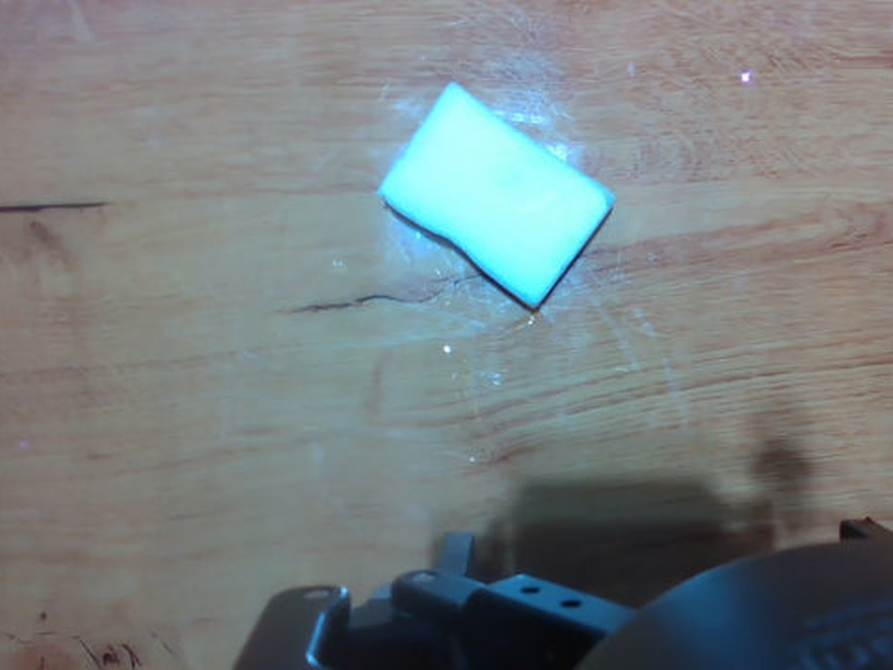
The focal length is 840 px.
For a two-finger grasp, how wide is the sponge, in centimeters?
Side to side, the width of the sponge is about 6.0cm.

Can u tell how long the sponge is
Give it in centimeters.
Taking its longest dimension, the sponge measures about 9.4cm.

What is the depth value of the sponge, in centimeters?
The sponge sits 39.8cm from the camera.

